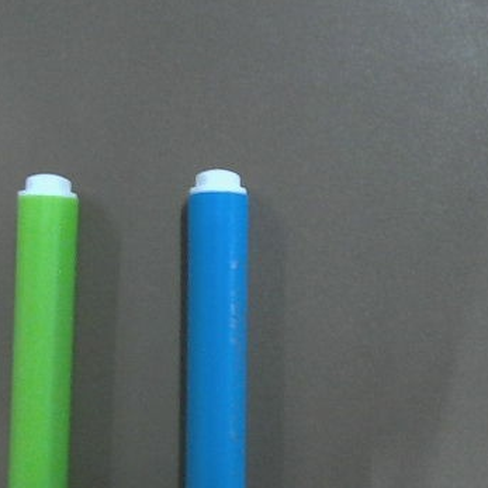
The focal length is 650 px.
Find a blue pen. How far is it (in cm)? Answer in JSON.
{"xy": [218, 201], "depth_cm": 15.8}
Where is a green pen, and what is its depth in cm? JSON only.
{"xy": [47, 203], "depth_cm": 16.4}
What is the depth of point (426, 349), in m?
0.17
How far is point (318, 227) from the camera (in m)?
0.17
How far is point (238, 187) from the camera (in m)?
0.17
